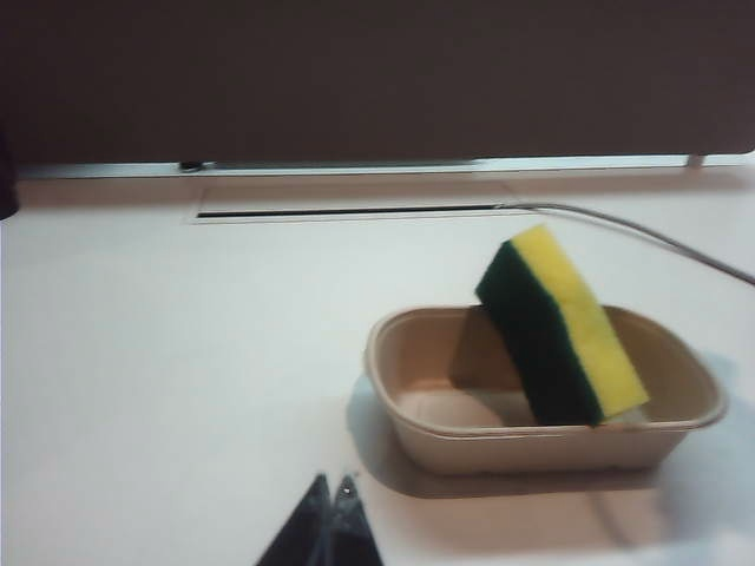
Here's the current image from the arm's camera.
What advance is still needed to bring the fingertips level with the sponge at x=580, y=380, in cm? Number only.
14.0
Compared with the jaws, is the sponge at x=580, y=380 on the left or the right?
right
